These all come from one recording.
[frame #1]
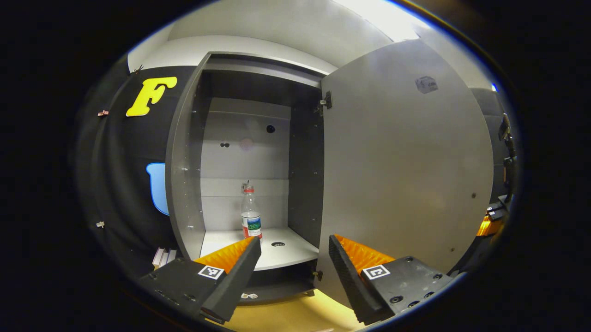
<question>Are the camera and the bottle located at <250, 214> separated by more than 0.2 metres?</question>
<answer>Yep.</answer>
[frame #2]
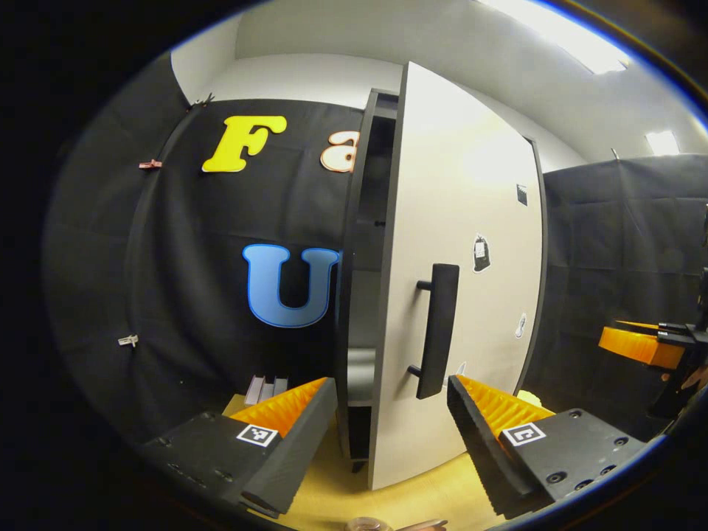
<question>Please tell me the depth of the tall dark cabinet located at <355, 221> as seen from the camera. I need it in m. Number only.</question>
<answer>0.319</answer>
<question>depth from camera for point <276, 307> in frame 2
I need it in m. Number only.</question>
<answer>0.761</answer>
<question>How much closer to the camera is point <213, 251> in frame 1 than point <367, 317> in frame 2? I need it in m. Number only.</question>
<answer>0.283</answer>
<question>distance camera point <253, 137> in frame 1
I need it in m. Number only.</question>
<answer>0.584</answer>
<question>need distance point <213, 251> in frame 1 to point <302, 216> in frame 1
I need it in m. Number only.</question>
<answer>0.348</answer>
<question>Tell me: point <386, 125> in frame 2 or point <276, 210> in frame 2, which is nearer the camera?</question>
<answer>point <386, 125> in frame 2</answer>
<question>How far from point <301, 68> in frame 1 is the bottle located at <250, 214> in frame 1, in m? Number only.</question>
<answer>0.540</answer>
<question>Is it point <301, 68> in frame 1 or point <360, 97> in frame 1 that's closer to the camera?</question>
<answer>point <360, 97> in frame 1</answer>
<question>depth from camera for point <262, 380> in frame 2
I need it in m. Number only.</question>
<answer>0.531</answer>
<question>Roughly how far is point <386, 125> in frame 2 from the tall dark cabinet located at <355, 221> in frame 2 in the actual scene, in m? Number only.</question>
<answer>0.289</answer>
